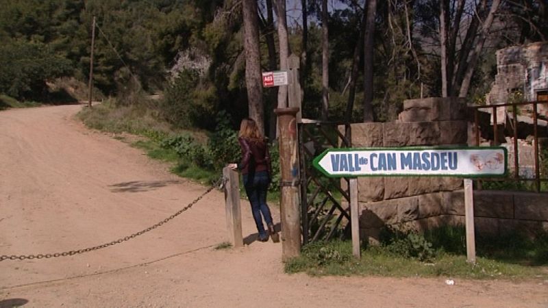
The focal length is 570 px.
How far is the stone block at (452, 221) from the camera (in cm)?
825.8
